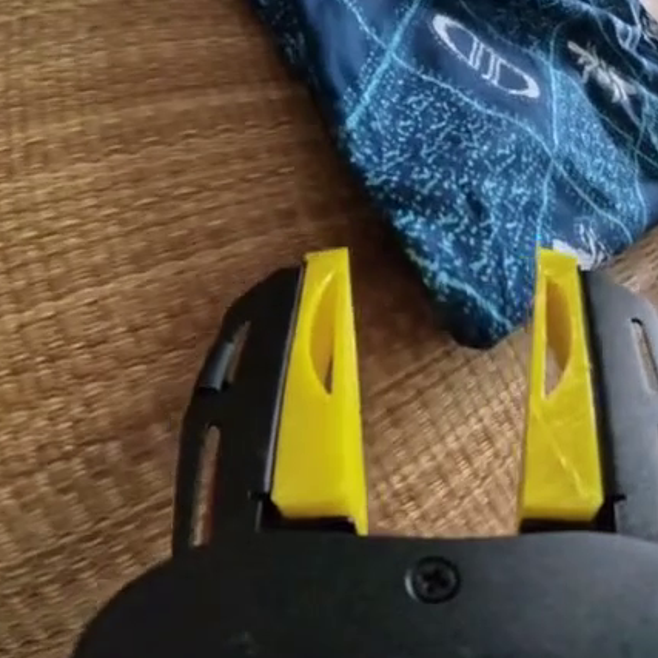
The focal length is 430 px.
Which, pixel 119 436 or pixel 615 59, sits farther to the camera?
pixel 615 59

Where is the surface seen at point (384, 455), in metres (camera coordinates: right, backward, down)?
(0.023, -0.192, 0.056)

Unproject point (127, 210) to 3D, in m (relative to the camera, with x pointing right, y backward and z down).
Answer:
(-0.087, -0.174, -0.045)

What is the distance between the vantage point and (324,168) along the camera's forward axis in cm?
20.8

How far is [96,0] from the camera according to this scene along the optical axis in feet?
0.574

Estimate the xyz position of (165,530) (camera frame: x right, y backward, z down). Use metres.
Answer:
(-0.065, -0.159, 0.077)

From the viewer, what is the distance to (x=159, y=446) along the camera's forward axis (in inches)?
6.47

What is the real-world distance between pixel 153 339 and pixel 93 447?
0.048 meters

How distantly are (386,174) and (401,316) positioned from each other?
0.070 metres

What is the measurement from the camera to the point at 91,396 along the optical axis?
0.523 feet

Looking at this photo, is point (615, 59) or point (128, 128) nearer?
point (128, 128)

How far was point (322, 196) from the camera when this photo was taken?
8.07 inches

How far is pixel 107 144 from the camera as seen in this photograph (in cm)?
17.3

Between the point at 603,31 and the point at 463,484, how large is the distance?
0.440 m

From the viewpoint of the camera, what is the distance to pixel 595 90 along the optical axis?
0.968ft

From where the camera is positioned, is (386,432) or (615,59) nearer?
(386,432)

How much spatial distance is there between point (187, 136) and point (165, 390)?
0.110 metres

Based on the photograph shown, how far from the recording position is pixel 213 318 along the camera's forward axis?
179mm

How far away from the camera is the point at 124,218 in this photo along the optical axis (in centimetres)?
17.3

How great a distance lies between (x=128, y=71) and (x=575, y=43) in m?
0.379

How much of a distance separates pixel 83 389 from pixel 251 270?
0.084 meters
